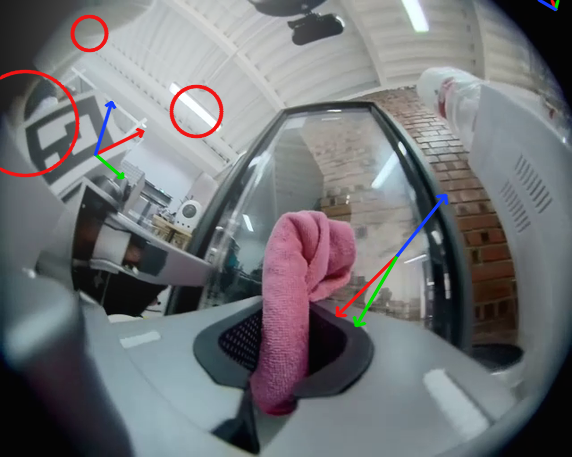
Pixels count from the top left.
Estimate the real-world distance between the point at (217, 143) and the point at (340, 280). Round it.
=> ~144 in.
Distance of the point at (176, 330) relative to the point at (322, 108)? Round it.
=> ~23 in.
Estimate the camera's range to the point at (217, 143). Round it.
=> ~103 in.
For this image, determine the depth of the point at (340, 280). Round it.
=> ~4 in.
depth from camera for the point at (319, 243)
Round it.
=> ~4 in.
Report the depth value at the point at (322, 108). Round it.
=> ~14 in.
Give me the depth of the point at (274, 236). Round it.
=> ~4 in.
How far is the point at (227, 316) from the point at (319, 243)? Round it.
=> ~3 in.
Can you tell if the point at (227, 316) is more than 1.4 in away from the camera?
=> Yes.
